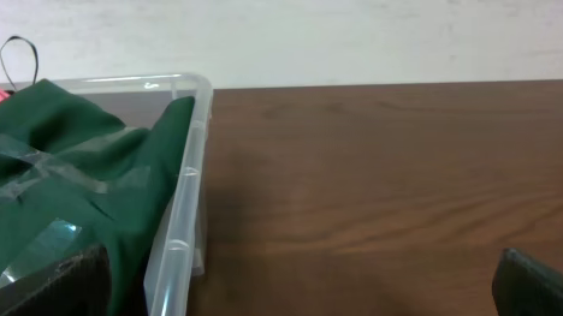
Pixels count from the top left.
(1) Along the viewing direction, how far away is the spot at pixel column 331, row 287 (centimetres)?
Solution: I'd say 30.2 cm.
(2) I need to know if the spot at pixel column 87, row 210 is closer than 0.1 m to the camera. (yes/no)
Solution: No.
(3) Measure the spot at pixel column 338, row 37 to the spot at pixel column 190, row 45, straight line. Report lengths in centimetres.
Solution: Just about 22.1 cm.
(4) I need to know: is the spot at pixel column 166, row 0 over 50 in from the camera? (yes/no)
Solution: No.
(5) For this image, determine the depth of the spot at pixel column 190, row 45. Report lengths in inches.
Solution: The camera is 22.7 in from the spot at pixel column 190, row 45.
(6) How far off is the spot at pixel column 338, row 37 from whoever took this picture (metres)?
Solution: 0.577 m, roughly.
